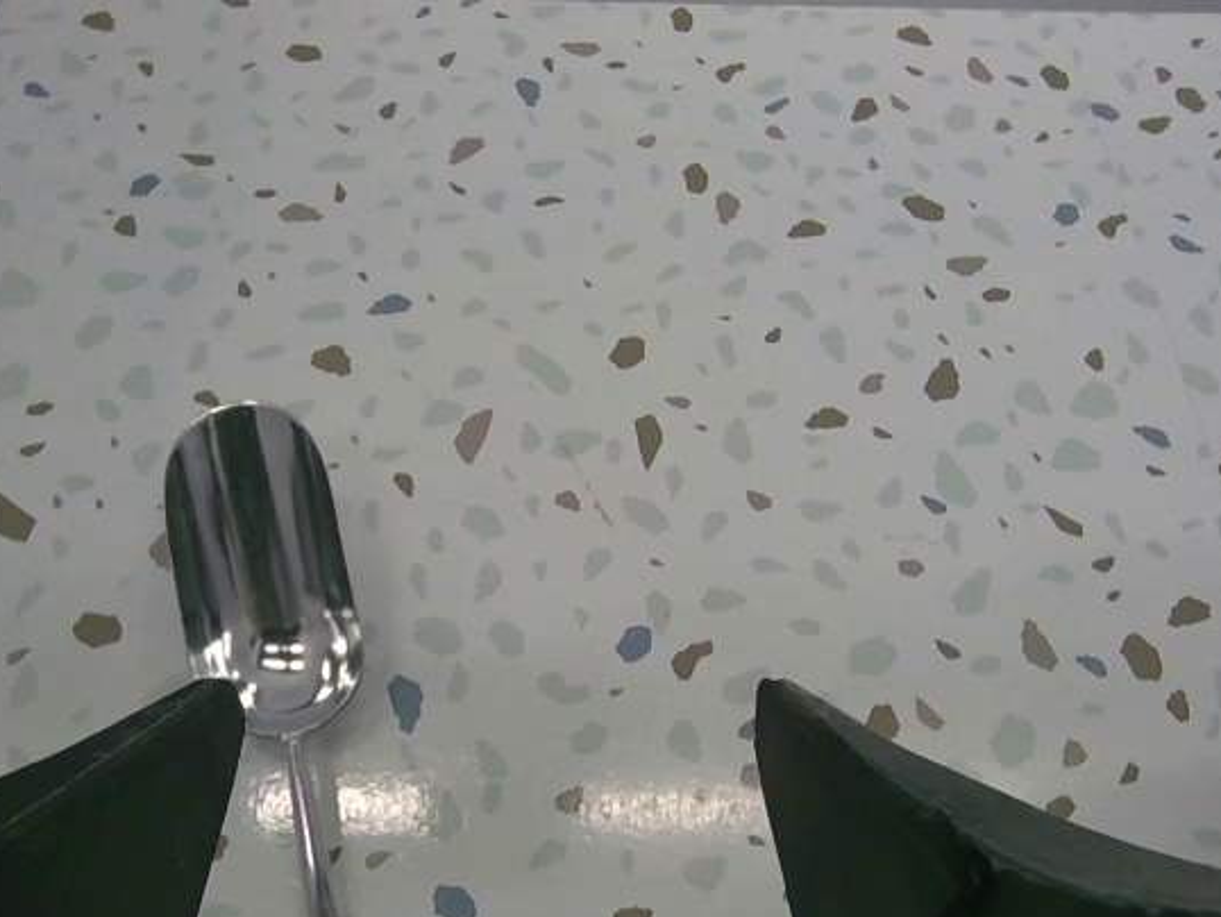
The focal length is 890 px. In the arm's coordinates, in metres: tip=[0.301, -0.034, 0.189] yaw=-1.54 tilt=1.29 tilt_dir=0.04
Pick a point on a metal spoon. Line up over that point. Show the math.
Metal spoon: at (268, 613)
Spot straight below the gripper: (517, 841)
Error right in the image ≈ -0.083 m
Error up in the image ≈ 0.066 m
Image right, in the arm's axes = (cos(yaw), sin(yaw)) = (cos(-1.54), sin(-1.54)) = (0.031, -1.000)
Image up, in the arm's axes = (-sin(yaw), cos(yaw)) = (1.000, 0.031)
Move = error right × image right + error up × image up = -0.083 × (0.031, -1.000) + 0.066 × (1.000, 0.031) = (0.063, 0.085) m
Goal = tip + move = (0.301, -0.034) + (0.063, 0.085) = (0.364, 0.051) m
Distance to move = √(0.063² + 0.085²) = 0.106 m
Already lined up (within 0.02 m)? 0.106 ≥ 0.02, so no
